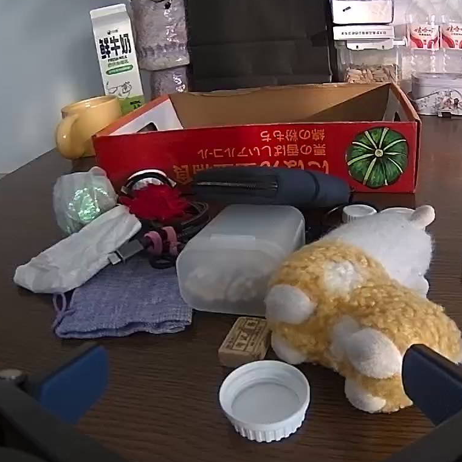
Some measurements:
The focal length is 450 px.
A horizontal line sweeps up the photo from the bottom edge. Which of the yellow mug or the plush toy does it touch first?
the plush toy

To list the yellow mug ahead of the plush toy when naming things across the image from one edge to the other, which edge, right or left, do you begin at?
left

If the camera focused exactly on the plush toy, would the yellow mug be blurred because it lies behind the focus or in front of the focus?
behind the focus

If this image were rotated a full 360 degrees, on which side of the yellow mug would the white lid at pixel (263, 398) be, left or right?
right

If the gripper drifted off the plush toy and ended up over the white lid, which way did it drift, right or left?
left

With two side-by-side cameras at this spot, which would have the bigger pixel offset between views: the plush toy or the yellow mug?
the plush toy

